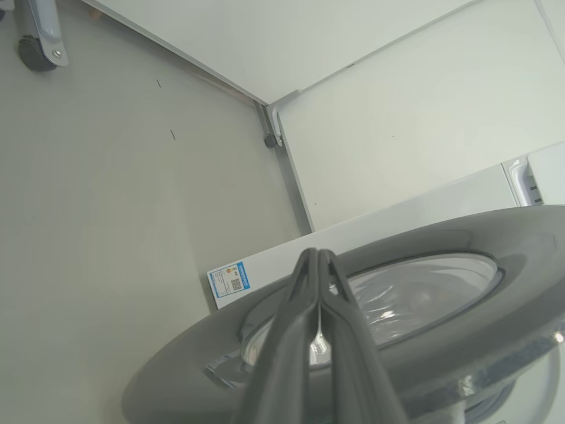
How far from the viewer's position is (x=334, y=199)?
107.9 centimetres

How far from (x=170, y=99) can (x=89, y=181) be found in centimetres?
36.4

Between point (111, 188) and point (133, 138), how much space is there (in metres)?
0.142

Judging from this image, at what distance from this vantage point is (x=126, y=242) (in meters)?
0.593

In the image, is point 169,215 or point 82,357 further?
point 169,215

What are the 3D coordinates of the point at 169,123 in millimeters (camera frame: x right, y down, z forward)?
(-290, -228, 791)

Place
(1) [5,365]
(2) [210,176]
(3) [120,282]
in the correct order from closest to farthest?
1. (1) [5,365]
2. (3) [120,282]
3. (2) [210,176]

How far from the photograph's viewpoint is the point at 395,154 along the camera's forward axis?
97.7cm

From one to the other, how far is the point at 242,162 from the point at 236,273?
541mm

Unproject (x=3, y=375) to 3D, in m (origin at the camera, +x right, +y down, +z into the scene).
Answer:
(-0.354, 0.207, 0.375)

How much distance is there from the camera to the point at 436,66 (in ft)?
2.998

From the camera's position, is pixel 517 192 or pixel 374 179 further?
pixel 374 179

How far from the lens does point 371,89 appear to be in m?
1.014

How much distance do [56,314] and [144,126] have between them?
0.435 meters

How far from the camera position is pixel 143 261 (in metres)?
0.620

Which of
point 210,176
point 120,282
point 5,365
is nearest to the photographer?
point 5,365

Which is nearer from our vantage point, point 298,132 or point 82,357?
point 82,357

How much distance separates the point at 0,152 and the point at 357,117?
935 mm

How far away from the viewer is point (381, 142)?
1000 millimetres

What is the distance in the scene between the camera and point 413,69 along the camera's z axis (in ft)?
3.111

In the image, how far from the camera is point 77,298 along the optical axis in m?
0.485

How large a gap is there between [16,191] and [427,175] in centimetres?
99.5

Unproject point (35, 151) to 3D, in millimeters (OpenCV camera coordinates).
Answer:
(-378, -93, 477)
